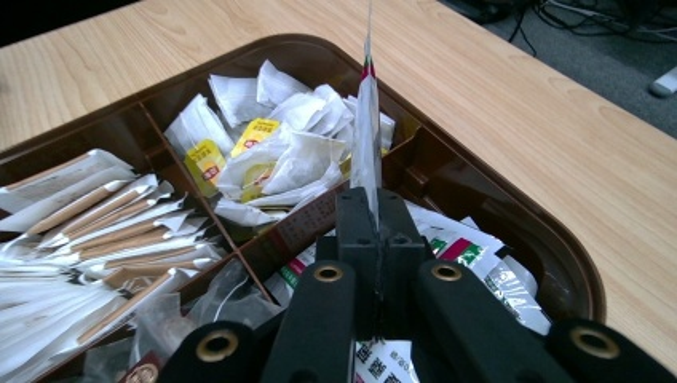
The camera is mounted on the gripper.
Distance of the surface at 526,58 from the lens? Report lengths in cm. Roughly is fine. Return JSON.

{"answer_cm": 33}

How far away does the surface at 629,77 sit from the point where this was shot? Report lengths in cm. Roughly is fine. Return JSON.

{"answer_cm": 124}

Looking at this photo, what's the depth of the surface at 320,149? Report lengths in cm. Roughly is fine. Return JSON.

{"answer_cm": 21}

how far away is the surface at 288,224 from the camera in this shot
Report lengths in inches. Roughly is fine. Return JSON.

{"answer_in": 7}

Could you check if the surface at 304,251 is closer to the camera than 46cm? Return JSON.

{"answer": true}

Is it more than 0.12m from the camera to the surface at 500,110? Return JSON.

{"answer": true}

